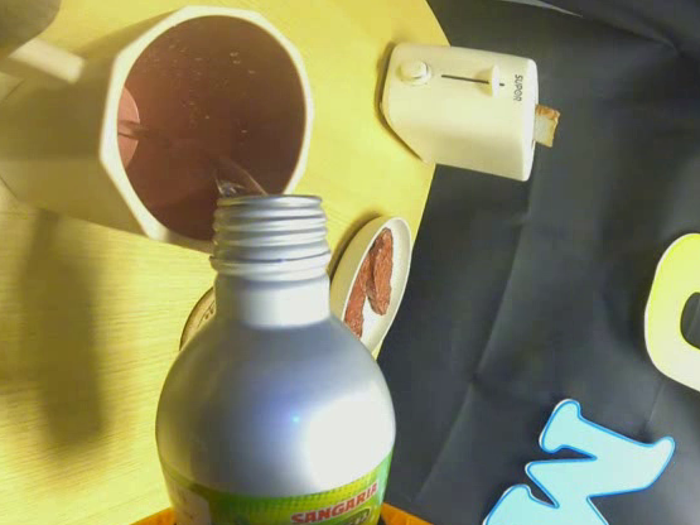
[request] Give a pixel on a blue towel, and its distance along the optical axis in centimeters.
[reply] Not in frame
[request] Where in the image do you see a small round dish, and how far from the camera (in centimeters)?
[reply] x=373, y=280, 46 cm
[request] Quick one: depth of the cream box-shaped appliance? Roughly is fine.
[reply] 38 cm
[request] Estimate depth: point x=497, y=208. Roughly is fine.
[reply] 69 cm
